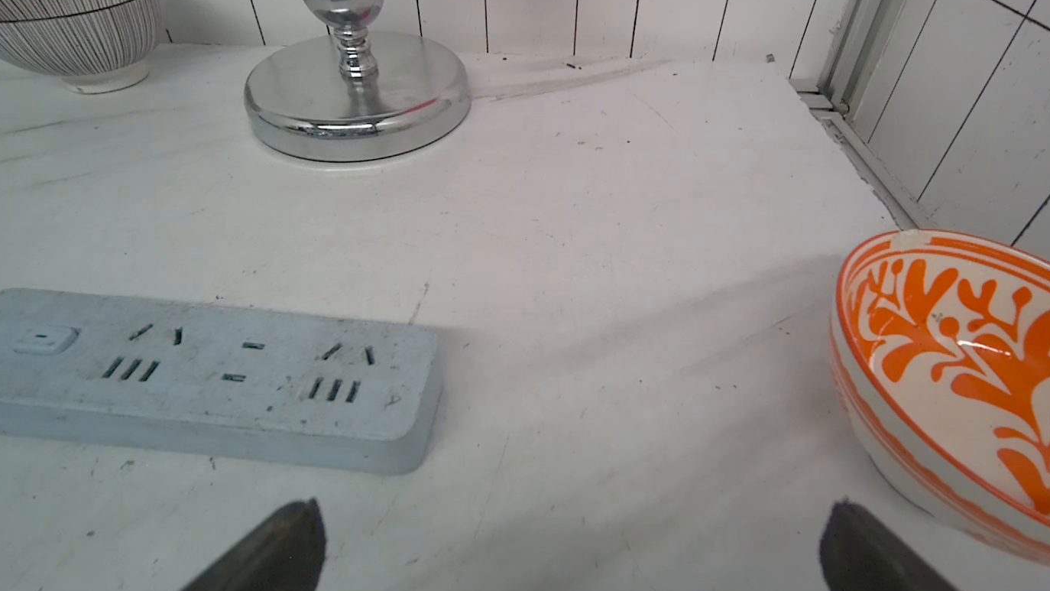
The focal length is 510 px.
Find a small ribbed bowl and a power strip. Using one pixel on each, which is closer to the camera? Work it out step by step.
Small ribbed bowl: at (72, 22), depth ≈ 31.6 cm
Power strip: at (205, 379), depth ≈ 18.2 cm
Compare the depths: 18.2 < 31.6
Answer: power strip
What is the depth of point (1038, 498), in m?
0.178
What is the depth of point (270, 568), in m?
0.079
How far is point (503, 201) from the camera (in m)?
0.307
